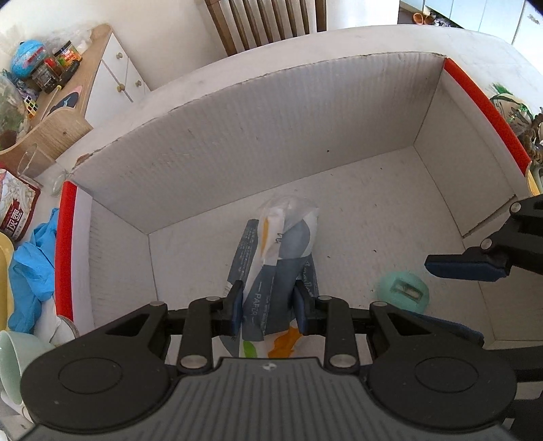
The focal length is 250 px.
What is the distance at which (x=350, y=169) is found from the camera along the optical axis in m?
0.21

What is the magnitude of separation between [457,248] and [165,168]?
24.0 centimetres

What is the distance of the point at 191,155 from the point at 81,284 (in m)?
0.11

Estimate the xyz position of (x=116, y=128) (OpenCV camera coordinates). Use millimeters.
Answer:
(-225, -144, 308)

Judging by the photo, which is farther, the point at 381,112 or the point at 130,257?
the point at 130,257

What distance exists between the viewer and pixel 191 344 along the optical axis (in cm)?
6.9

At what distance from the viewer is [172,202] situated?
0.647 feet

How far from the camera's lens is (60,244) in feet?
0.37

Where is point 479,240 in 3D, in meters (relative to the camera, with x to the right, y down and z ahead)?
(0.165, 0.012, 0.148)

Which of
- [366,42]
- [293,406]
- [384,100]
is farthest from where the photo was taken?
[366,42]

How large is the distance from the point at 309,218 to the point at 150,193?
0.12m

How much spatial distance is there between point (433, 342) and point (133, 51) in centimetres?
108.7

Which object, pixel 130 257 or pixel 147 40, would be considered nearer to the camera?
pixel 130 257

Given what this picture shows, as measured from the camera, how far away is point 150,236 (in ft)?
0.74

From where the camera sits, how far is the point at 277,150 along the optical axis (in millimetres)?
179

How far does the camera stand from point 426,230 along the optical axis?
183 mm

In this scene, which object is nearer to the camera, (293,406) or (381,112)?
(293,406)

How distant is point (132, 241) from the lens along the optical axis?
0.20 m

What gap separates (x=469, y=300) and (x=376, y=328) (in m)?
0.15

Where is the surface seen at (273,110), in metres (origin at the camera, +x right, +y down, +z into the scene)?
(0.003, -0.071, 0.146)

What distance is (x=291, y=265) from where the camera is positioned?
0.458 feet

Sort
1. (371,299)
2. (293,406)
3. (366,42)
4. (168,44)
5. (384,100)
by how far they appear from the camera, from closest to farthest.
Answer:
(293,406)
(384,100)
(371,299)
(366,42)
(168,44)

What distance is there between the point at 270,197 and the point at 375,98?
0.12 meters
